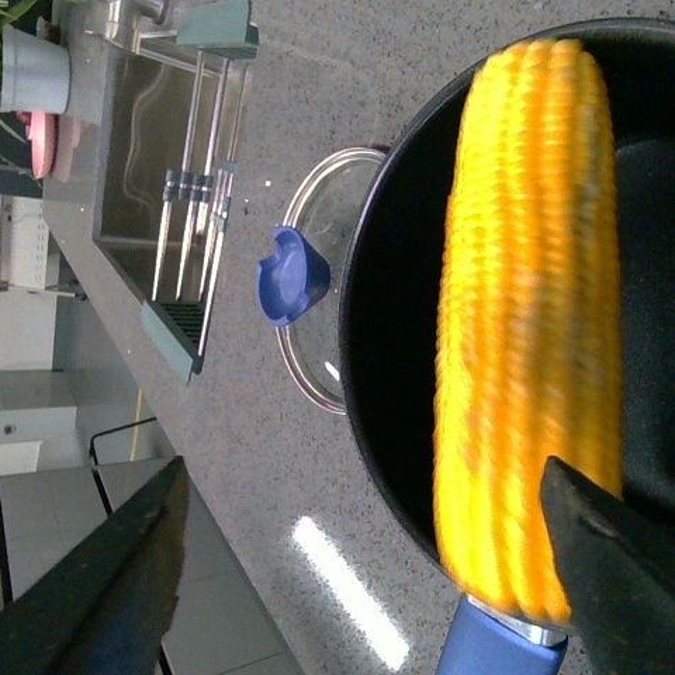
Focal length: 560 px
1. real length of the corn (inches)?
6.1
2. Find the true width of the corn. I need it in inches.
1.8
